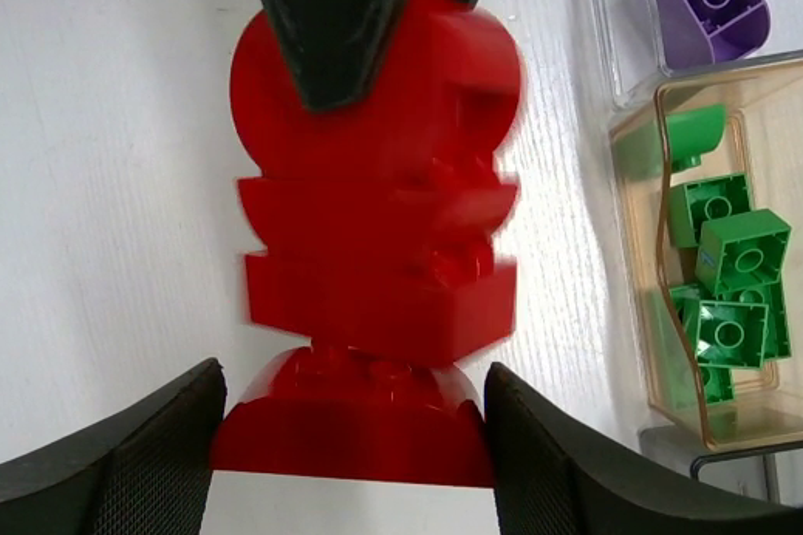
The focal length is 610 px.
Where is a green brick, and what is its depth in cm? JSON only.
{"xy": [727, 331], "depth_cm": 29.5}
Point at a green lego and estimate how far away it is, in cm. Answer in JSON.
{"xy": [741, 246], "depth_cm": 28.1}
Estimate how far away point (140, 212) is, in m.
0.324
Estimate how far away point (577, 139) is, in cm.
32.0
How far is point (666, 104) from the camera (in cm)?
26.3
